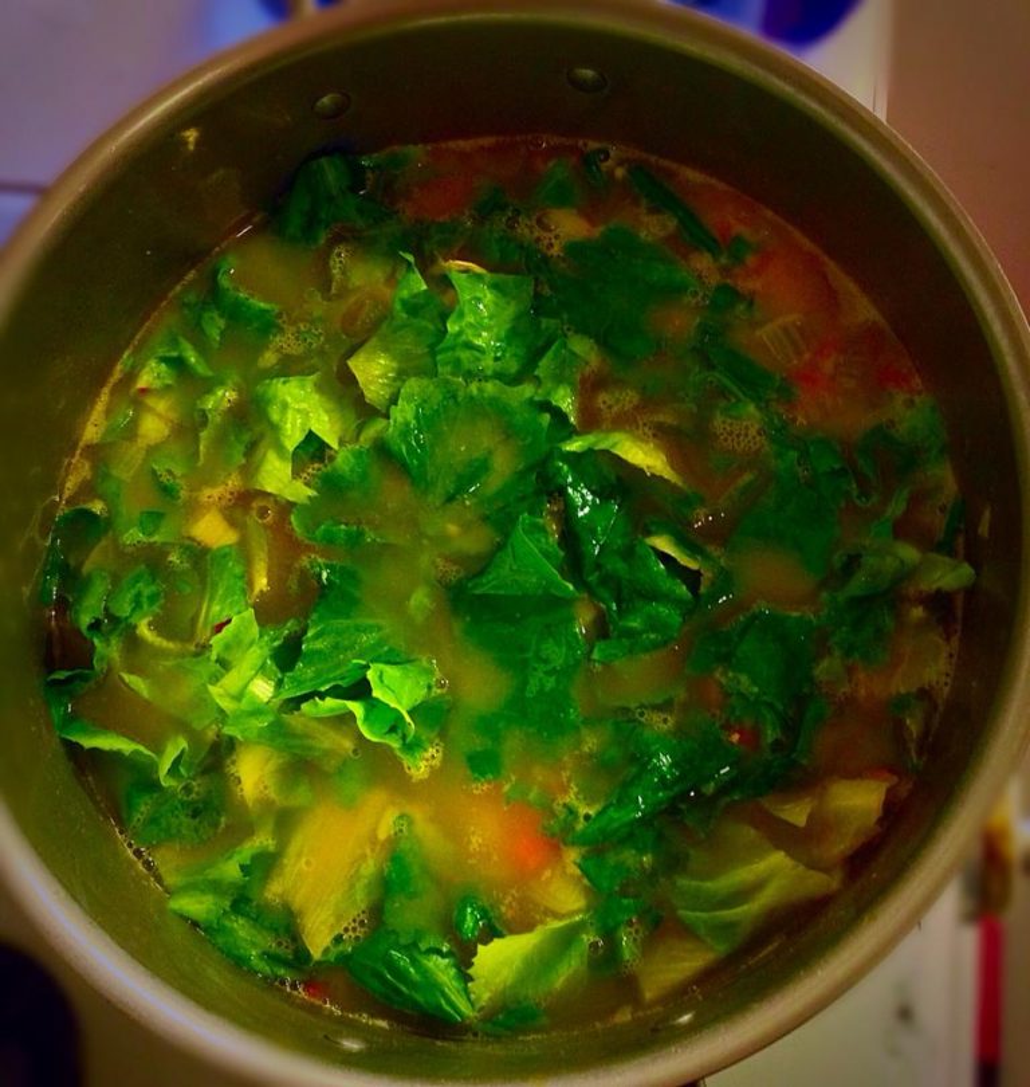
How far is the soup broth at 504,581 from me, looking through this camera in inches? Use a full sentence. The soup broth at 504,581 appears at a camera distance of 21.1 inches.
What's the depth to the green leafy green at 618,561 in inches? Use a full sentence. Looking through the camera, the green leafy green at 618,561 is about 21.2 inches away.
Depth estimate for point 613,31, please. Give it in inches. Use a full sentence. The estimated depth of point 613,31 from the camera is 20.1 inches.
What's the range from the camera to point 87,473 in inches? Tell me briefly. The distance between the lens and point 87,473 is 22.2 inches.
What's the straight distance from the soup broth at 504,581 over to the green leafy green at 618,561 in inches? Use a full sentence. The segment joining the soup broth at 504,581 and the green leafy green at 618,561 has a length of 1.3 inches.
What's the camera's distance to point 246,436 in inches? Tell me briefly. The camera sees point 246,436 at a depth of 21.8 inches.
